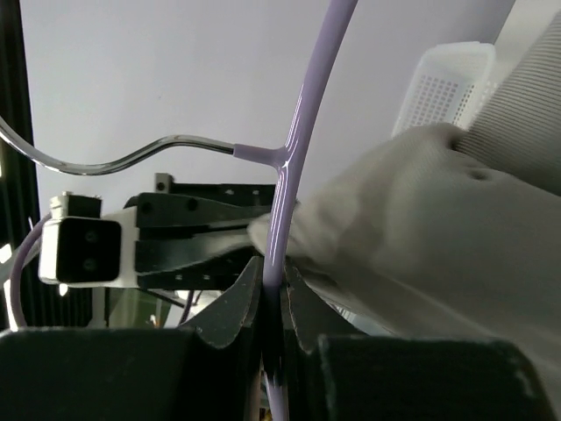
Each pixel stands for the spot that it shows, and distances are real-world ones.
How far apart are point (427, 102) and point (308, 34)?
29.3 cm

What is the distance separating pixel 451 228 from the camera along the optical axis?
0.127m

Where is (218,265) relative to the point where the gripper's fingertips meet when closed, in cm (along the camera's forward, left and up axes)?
(6.4, 3.5, -1.2)

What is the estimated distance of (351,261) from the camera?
138mm

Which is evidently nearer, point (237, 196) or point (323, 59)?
point (323, 59)

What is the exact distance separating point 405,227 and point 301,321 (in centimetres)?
6.9

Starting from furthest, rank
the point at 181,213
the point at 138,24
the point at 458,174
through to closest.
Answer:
the point at 138,24 → the point at 181,213 → the point at 458,174

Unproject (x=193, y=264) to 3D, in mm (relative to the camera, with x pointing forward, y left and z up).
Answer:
(200, 51, -30)

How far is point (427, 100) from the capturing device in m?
0.743

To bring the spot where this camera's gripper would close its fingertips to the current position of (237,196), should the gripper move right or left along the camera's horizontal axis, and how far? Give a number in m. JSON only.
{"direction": "left", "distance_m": 0.025}

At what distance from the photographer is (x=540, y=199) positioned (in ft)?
0.376

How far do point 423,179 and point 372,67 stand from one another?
712 millimetres

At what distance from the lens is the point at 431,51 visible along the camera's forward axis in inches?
26.62

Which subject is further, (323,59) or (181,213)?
(181,213)

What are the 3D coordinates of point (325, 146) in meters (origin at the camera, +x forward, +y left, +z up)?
(0.841, -0.111, 0.163)

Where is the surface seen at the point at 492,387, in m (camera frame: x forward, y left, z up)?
(0.031, -0.019, -0.016)

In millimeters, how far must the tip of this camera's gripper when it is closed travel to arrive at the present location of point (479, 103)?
517

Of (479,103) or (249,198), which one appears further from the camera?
(479,103)

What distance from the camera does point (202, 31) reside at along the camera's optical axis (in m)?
0.705

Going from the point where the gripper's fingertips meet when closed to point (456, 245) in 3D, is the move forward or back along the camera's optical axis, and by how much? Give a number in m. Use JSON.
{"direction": "back", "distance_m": 0.021}

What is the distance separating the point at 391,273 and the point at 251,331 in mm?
80

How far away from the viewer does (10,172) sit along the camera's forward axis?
2.466 m

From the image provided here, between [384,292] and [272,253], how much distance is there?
5.8 centimetres

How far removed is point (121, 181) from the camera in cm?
86.8

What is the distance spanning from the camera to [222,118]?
31.26 inches

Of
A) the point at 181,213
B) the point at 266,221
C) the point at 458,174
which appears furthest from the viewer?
the point at 181,213

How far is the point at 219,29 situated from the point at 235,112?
0.565 ft
